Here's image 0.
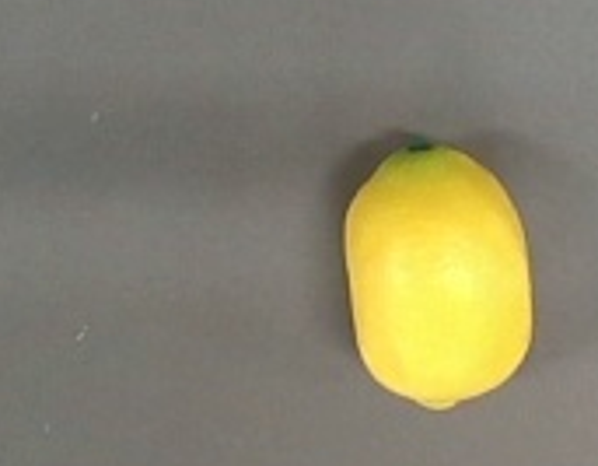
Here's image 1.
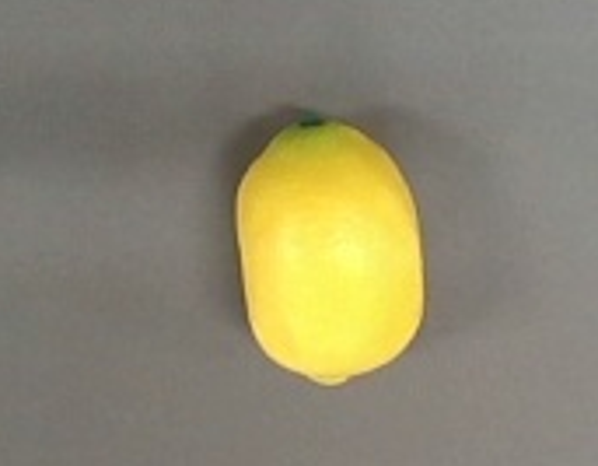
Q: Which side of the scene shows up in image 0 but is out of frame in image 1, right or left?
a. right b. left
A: b
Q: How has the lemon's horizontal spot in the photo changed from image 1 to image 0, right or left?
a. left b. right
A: b
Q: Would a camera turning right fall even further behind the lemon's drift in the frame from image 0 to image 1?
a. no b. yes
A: b
